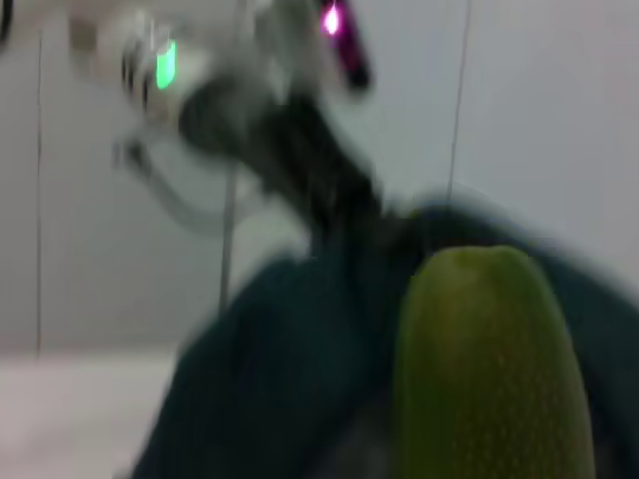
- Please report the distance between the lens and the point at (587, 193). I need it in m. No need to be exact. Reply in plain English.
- Looking through the camera, the point at (587, 193) is about 0.55 meters away.
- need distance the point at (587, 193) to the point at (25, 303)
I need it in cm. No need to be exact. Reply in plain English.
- From the point at (587, 193) to the point at (25, 303) it is 124 centimeters.
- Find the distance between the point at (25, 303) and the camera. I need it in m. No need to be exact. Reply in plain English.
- The point at (25, 303) has a depth from the camera of 1.48 meters.
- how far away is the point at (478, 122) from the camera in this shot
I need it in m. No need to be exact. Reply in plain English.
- The point at (478, 122) sits 0.67 meters from the camera.
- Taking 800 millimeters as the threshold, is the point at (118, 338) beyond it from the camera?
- Yes
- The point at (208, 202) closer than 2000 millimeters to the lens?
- Yes
